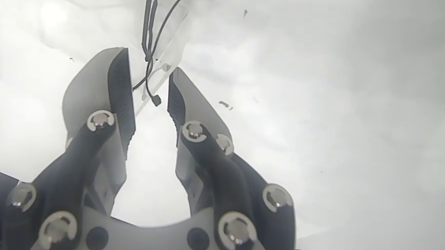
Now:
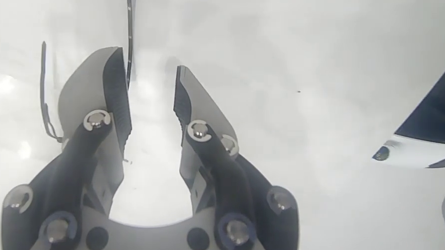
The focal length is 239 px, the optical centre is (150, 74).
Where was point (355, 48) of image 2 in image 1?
out of view
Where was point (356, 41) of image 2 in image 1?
out of view
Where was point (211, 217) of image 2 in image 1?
on the gripper
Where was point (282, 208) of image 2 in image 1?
on the gripper
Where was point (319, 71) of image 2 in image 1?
out of view
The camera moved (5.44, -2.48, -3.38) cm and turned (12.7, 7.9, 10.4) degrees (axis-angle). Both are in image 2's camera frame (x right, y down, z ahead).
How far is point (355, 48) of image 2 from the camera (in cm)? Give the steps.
Match in image 1: out of view, so can't triangulate
Depth ≈ 13.9 cm
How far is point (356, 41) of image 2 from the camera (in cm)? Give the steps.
Match in image 1: out of view, so can't triangulate
Depth ≈ 13.7 cm
